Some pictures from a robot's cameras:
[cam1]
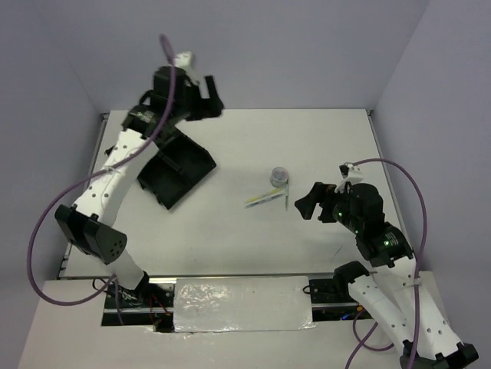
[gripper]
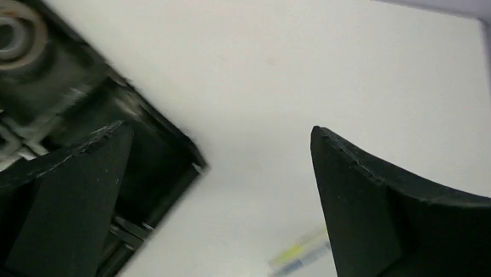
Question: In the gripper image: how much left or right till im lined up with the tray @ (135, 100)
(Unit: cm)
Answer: left by 10.8 cm

